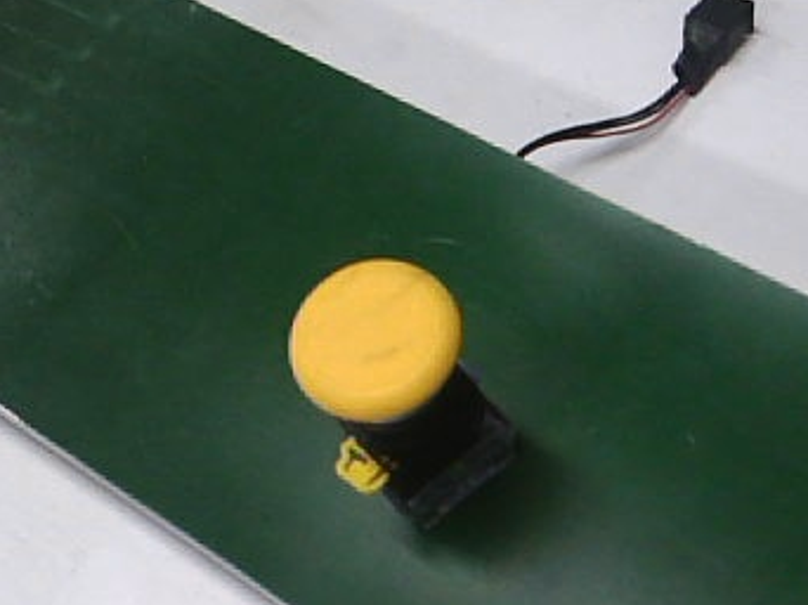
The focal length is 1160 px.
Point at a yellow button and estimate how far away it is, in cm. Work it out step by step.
Position in the image: (374, 341)
Edge pixels: (314, 402), (436, 280)
Size in the image = √((436 − 314)² + (402 − 280)²) = 173 px
Physical size ≈ 3.8 cm
Distance = focal length × physical size / size in the image = 1160 × 3.8 / 173 = 25.5 cm
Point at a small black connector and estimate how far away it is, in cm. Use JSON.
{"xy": [717, 27], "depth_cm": 43.2}
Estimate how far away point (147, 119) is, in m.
0.38
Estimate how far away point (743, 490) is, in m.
0.30
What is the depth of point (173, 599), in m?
0.39
